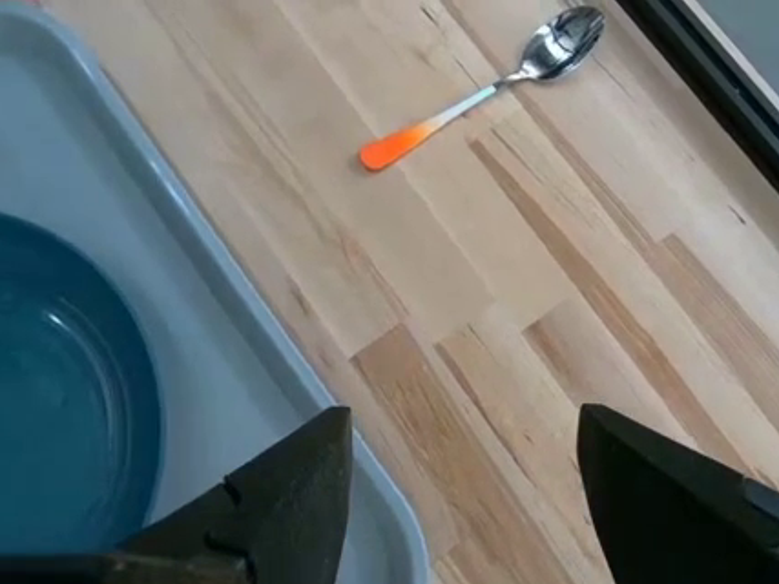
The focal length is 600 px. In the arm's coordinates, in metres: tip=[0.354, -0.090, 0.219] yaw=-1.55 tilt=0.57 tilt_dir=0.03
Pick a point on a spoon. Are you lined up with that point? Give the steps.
Spoon: at (480, 90)
Where the gripper would land: (436, 448)
Gap right in the image: about 0.029 m
Gap up in the image: about 0.220 m
Image right, in the arm's axes = (cos(yaw), sin(yaw)) = (cos(-1.55), sin(-1.55)) = (0.021, -1.000)
Image up, in the arm's axes = (-sin(yaw), cos(yaw)) = (1.000, 0.021)
Move = gap right * image right + gap up * image up = 0.029 * (0.021, -1.000) + 0.220 * (1.000, 0.021) = (0.221, -0.024) m
New position = tip + move = (0.354, -0.090) + (0.221, -0.024) = (0.575, -0.114) m
Length of the move = sqrt(0.221^2 + (-0.024)^2) = 0.222 m
Lined up (within 0.02 m)? 0.222 >= 0.02, so no
